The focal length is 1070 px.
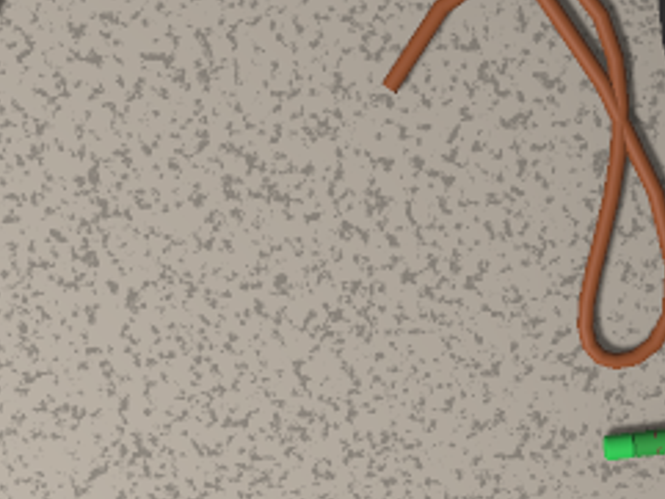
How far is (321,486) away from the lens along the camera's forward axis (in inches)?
15.45

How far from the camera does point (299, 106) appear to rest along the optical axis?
0.37 meters

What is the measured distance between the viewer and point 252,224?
380 millimetres

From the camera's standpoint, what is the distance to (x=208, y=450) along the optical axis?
1.296ft

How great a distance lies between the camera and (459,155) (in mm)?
368

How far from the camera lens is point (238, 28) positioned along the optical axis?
370 millimetres
